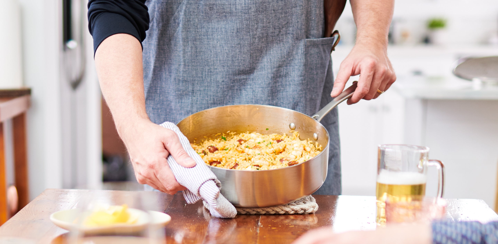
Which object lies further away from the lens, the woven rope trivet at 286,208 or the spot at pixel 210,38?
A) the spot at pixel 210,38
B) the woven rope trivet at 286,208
A) the spot at pixel 210,38
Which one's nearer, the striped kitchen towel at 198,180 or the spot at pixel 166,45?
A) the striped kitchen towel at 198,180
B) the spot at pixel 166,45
A) the striped kitchen towel at 198,180
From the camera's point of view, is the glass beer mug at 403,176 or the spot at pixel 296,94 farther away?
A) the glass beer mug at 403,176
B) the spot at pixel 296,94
B) the spot at pixel 296,94
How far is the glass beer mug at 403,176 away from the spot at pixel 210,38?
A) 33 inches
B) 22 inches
B) 22 inches
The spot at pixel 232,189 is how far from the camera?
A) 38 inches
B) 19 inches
A) 38 inches
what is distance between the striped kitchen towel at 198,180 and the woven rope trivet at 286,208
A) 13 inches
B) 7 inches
B) 7 inches
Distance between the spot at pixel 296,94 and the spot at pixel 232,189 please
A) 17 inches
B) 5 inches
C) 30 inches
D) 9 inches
A) 17 inches
